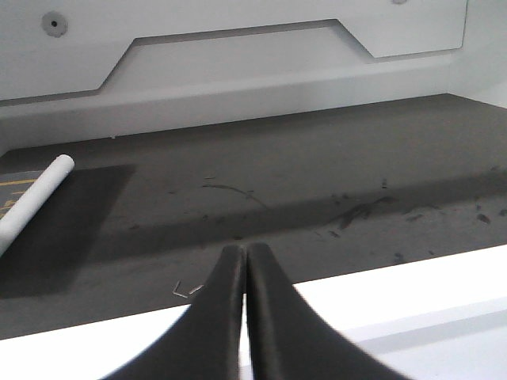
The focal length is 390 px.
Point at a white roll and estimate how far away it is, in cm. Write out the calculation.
Pixel: (14, 221)
Endpoints: (22, 195), (38, 209)
Apparent size = √((38 − 22)² + (209 − 195)²) = 21 px
True size ≈ 3.2 cm
Depth = focal length × true size / apparent size = 390 × 3.2 / 21 = 59.4 cm
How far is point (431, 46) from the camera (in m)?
1.062
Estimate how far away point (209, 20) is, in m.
0.933
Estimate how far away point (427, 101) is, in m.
1.074
